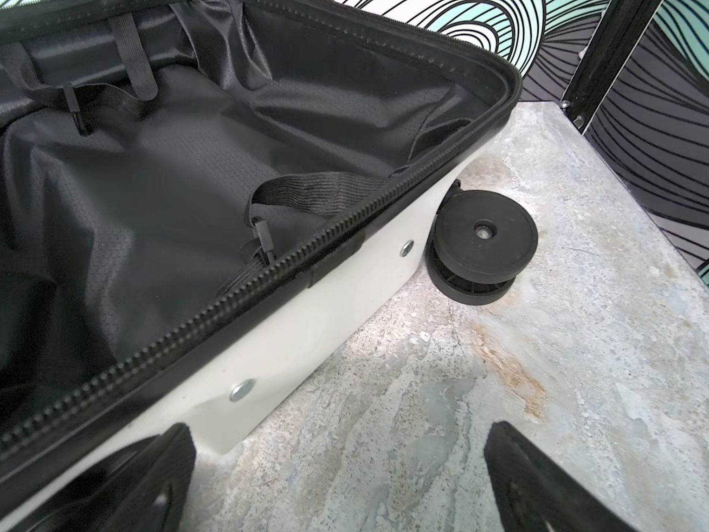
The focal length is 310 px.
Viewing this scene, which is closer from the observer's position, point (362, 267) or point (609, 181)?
point (362, 267)

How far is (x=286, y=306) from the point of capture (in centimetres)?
11.6

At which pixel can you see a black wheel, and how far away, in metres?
[481, 246], 0.197 metres

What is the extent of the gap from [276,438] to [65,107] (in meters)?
0.310

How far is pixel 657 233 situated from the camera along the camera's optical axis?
265 millimetres

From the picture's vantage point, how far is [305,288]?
11.1 cm

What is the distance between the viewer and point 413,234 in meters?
0.180

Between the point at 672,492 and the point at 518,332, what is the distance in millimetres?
90

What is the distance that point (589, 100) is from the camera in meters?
0.408

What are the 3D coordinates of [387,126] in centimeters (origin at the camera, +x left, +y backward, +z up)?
(-2.5, -24.7, 10.1)

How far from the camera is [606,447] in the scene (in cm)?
17.1

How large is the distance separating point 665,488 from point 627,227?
181mm

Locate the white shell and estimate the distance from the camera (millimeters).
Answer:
(279, 333), 125 millimeters

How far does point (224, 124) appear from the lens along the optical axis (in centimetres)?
28.6

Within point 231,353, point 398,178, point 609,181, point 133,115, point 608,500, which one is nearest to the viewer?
point 231,353

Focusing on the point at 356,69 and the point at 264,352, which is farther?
the point at 356,69

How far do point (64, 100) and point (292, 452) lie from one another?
31.8 cm

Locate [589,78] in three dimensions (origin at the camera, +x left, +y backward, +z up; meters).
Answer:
(-0.282, -0.399, 0.211)

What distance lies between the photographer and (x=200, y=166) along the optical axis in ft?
0.828

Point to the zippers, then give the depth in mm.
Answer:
(188, 324), 85 mm
